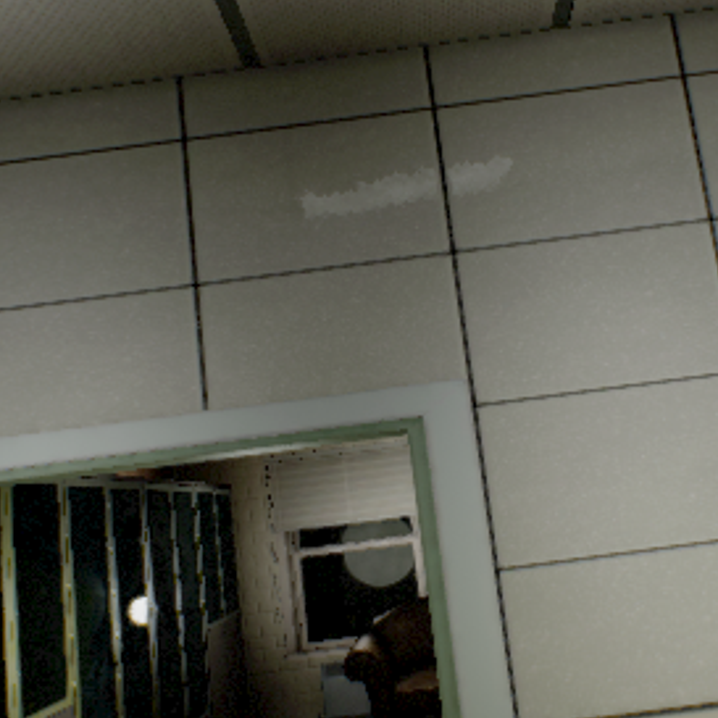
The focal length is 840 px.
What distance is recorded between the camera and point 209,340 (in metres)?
2.65

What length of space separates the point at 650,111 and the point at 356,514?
5.32 m

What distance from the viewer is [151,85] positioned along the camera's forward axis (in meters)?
2.82

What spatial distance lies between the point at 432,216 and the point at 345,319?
427mm

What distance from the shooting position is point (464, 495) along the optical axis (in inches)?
97.4

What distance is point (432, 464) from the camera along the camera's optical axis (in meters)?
2.50

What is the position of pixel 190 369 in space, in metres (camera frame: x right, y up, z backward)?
(-0.51, -0.03, -2.64)

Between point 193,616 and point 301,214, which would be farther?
point 193,616

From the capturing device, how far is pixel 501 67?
8.92 ft

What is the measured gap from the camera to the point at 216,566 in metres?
6.63

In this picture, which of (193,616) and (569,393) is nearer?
(569,393)

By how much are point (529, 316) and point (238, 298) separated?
91 cm

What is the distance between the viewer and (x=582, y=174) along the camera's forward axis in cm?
263

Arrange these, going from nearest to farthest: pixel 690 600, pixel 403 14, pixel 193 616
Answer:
pixel 690 600, pixel 403 14, pixel 193 616

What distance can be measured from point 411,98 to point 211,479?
5465mm

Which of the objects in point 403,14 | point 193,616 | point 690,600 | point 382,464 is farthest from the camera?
point 382,464

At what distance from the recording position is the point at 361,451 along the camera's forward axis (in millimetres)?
7484

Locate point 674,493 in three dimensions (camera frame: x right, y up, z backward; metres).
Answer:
(0.94, -0.40, -2.44)

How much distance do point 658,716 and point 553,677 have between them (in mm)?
302

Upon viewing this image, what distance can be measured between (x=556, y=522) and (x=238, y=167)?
58.9 inches

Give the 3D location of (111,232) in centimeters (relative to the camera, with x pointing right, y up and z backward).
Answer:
(-78, 40, -274)

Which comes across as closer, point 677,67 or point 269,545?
point 677,67

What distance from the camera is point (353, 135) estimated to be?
8.94 ft
